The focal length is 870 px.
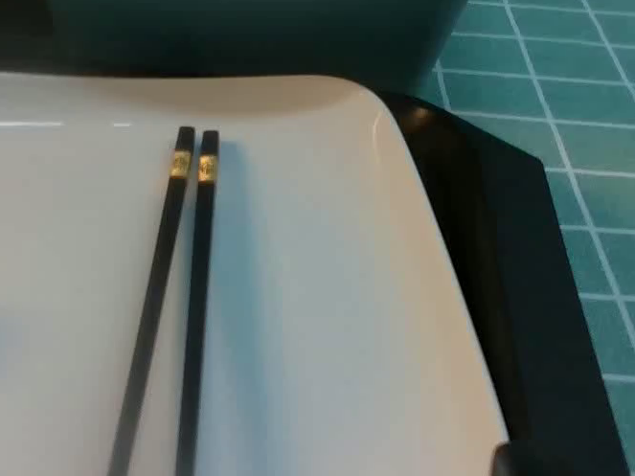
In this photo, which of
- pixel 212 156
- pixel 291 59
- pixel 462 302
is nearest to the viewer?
pixel 462 302

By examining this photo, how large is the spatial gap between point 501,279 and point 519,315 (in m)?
0.017

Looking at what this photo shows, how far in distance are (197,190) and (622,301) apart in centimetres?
16.1

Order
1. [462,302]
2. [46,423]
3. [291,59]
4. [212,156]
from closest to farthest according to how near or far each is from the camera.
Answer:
[46,423]
[462,302]
[212,156]
[291,59]

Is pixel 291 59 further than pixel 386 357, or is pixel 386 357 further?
pixel 291 59

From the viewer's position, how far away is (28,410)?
0.803 feet

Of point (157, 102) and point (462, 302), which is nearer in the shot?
point (462, 302)

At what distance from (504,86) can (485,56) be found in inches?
1.10

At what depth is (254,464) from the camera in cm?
23.9

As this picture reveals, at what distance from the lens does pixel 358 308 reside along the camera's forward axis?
28.6 centimetres

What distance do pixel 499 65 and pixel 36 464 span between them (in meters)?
0.308

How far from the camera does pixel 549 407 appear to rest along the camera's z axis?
0.247 metres

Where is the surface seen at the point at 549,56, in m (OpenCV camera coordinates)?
(0.119, -0.093, 0.456)

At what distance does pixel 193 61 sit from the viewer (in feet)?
1.258

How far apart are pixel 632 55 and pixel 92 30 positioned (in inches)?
10.90

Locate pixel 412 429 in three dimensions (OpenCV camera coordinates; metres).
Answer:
(0.028, 0.056, 0.252)

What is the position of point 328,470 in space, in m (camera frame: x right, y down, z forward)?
(0.003, 0.065, 0.239)

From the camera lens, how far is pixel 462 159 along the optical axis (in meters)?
0.343

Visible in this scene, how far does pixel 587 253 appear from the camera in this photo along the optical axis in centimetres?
34.0

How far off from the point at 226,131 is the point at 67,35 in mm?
91

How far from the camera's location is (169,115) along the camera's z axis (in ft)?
1.144

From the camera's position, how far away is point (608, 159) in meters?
0.391

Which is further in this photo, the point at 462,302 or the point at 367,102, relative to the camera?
the point at 367,102
